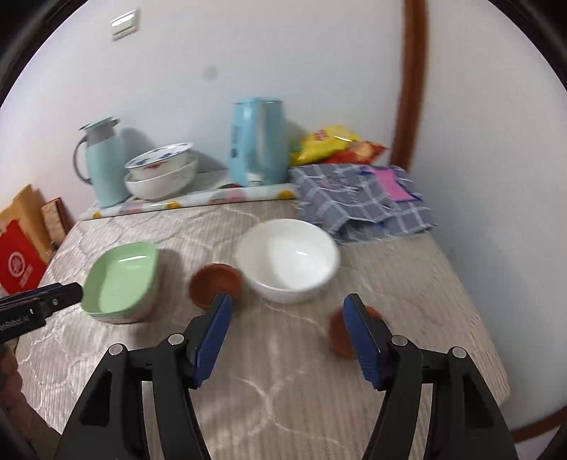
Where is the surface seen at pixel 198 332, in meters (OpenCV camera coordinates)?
(-0.036, 0.037, 0.077)

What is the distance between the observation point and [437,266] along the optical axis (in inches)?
12.84

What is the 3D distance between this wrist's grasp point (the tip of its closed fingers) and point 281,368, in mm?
133

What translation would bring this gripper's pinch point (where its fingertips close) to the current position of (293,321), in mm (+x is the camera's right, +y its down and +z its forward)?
(6, 63, 128)

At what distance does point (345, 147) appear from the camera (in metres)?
0.472

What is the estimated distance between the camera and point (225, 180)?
0.526 metres

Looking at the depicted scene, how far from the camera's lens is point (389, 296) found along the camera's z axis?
0.931ft

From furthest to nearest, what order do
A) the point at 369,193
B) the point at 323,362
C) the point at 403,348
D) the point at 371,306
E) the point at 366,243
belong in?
the point at 369,193 > the point at 366,243 > the point at 371,306 > the point at 323,362 > the point at 403,348

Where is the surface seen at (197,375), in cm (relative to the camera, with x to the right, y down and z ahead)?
(-3.2, 4.7, 6.1)

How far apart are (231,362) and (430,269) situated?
343 mm

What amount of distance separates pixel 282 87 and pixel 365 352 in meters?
0.591

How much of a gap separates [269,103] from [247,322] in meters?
0.396

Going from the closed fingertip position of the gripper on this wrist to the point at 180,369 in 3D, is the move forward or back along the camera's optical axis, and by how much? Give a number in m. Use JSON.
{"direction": "back", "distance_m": 0.070}

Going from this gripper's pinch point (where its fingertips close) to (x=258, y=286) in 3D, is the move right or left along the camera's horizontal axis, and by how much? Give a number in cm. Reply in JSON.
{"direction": "left", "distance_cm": 3.4}

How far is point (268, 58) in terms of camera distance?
15.96 inches

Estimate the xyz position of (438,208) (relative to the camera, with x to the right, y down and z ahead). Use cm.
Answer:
(40.5, -8.9, 48.2)

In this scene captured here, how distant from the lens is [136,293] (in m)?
0.256

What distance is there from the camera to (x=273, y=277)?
0.295 metres

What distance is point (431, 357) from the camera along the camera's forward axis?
6.4 centimetres

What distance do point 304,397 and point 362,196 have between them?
357mm

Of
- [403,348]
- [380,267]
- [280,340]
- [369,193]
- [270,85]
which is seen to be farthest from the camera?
[270,85]

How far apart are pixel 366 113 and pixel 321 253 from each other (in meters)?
0.495

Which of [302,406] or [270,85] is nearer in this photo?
[302,406]

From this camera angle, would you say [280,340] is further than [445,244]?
No

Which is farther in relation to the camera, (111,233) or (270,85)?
(270,85)

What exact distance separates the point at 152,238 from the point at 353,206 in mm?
383

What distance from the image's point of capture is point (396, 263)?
33.2 cm
